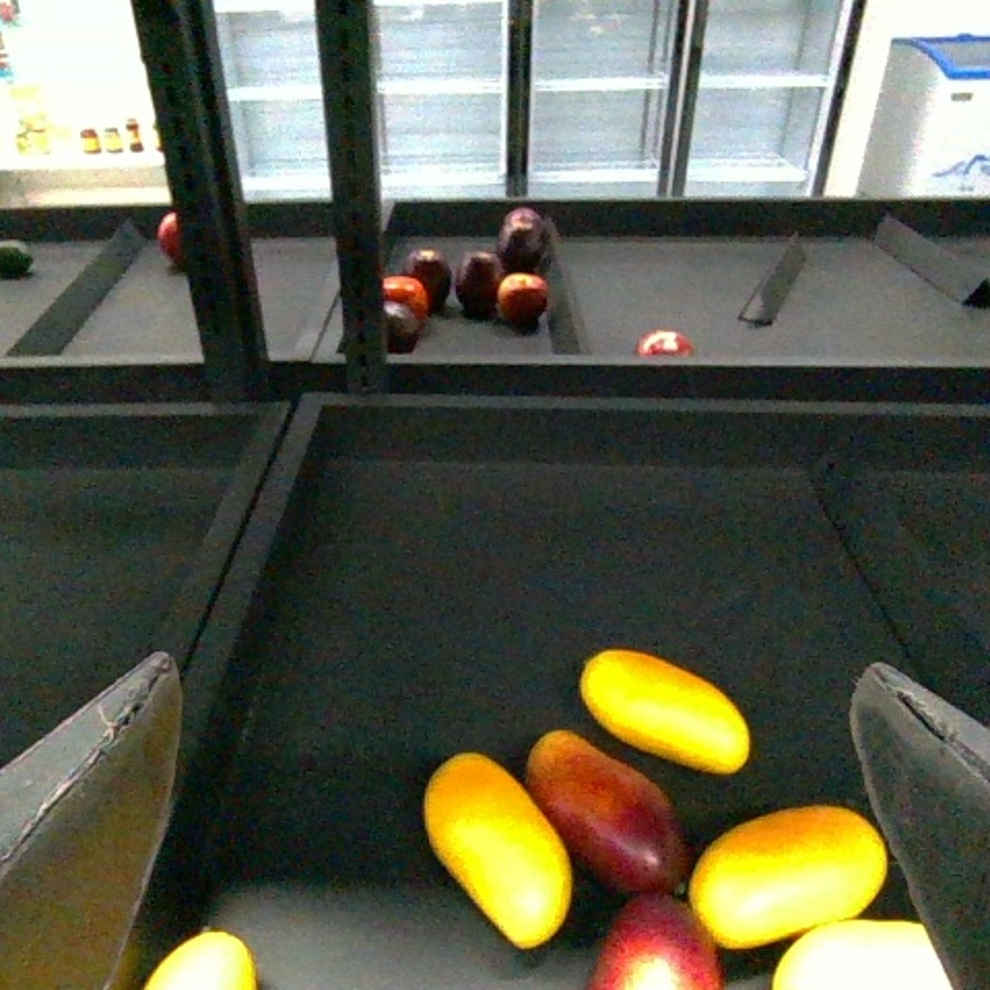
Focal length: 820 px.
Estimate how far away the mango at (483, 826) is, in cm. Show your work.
Actual size ~ 11.9 cm
Opposite edges: (437, 771), (561, 920)
Size in pixels = sqrt((561 - 437)**2 + (920 - 771)**2) = 194 px
Distance from the camera = focal length * actual size / size in pixels = 820 * 11.9 / 194 = 50.3 cm
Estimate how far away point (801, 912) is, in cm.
44.6
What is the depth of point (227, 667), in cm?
59.3
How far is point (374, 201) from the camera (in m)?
0.797
